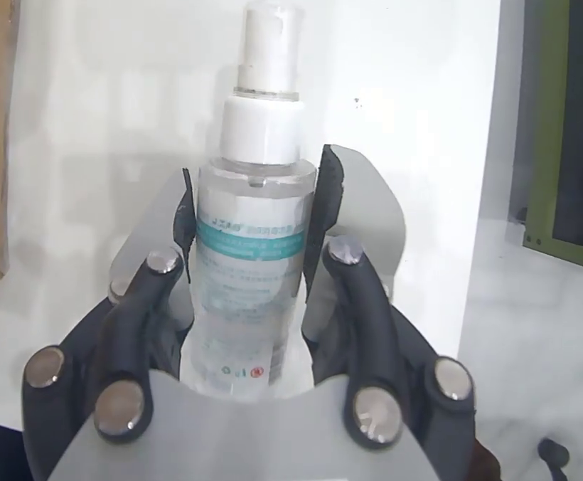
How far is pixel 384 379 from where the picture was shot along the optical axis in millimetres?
69

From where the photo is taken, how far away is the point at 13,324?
6.78 inches

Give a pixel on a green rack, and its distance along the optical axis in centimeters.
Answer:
(549, 98), 59.6 centimeters

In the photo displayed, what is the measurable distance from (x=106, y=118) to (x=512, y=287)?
2.853 feet

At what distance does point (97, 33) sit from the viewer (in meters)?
0.140

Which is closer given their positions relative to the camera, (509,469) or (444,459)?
(444,459)

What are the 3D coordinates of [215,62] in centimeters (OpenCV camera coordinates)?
(-3.5, -8.0, 14.3)

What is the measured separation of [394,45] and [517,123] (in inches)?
29.54

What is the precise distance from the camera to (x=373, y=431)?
61 millimetres

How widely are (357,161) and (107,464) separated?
9.6cm

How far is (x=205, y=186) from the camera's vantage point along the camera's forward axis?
0.342ft

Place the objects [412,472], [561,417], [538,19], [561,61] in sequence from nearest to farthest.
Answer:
[412,472] → [561,61] → [538,19] → [561,417]

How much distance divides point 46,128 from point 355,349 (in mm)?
171

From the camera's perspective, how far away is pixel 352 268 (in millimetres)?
88

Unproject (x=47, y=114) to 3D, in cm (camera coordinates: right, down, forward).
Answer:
(-12.0, -6.0, 14.9)

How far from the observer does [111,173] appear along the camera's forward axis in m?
0.154

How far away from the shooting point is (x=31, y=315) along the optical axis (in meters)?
0.171

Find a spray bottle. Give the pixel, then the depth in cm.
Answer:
(261, 127), 9.6 cm

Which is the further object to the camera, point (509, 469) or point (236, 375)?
point (509, 469)
